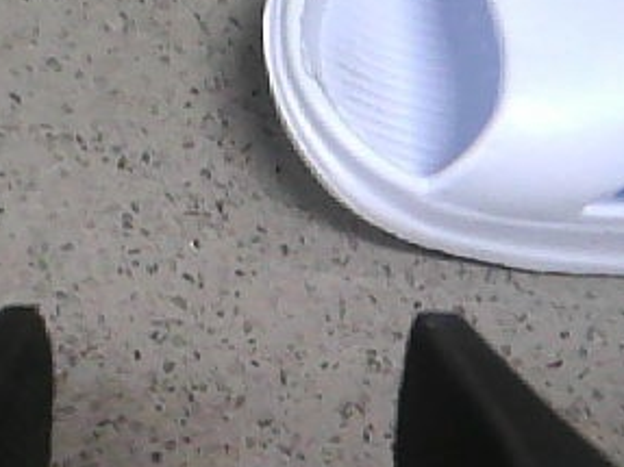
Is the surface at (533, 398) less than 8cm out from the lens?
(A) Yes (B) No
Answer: B
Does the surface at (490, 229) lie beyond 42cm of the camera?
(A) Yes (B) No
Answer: B
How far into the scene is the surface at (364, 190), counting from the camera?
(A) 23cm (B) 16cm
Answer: A
